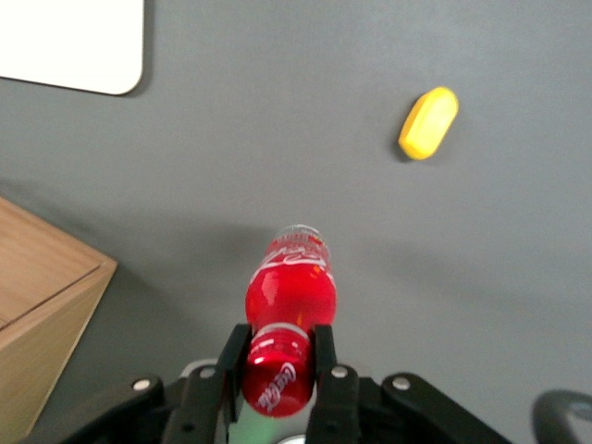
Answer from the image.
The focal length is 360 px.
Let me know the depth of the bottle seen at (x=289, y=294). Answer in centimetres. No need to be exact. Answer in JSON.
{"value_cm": 18}
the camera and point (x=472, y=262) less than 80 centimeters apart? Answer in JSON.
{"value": true}
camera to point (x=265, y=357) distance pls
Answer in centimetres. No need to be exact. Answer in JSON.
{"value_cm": 13}
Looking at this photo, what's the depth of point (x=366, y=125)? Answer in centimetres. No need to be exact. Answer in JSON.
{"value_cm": 43}
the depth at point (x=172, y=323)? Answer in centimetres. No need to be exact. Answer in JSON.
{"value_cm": 51}
